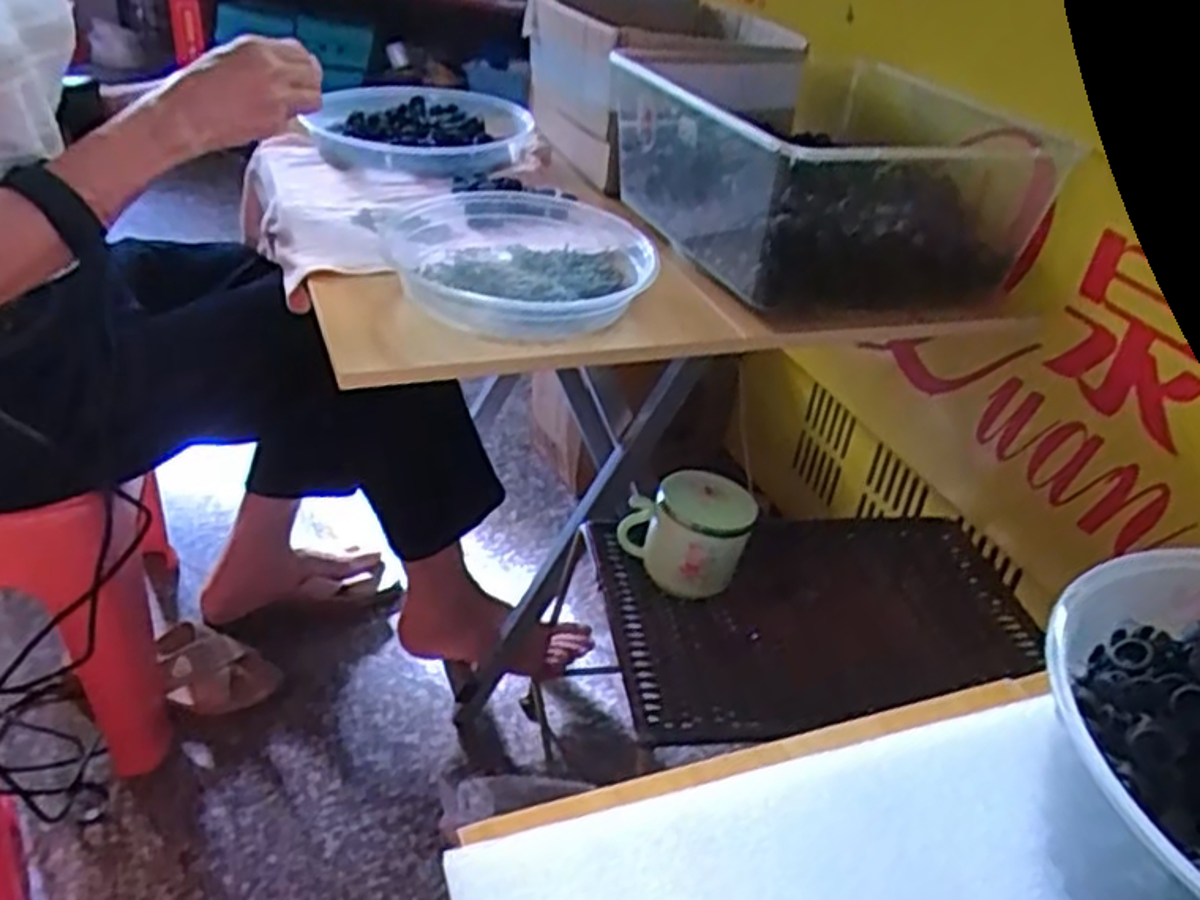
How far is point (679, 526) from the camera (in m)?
0.783
